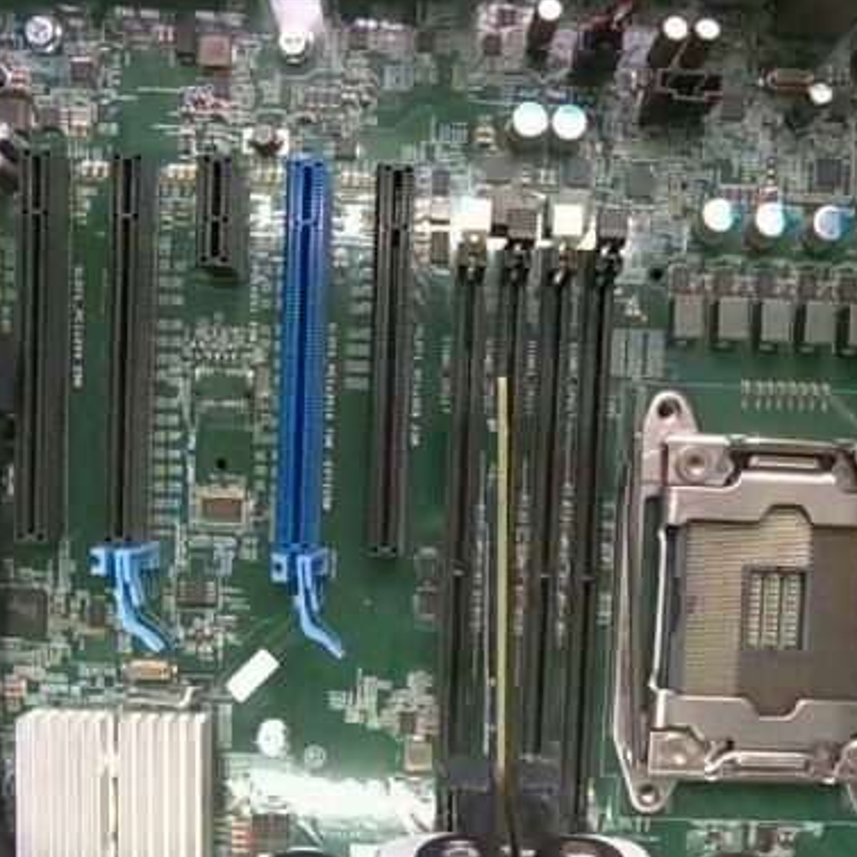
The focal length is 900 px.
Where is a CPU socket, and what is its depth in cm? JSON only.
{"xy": [776, 555], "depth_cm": 21.7}
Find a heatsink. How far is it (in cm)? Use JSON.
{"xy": [114, 789], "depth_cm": 21.2}
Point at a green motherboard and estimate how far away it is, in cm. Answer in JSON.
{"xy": [337, 703], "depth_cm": 22.0}
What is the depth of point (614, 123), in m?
0.214
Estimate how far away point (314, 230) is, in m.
0.205
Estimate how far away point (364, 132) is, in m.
0.213
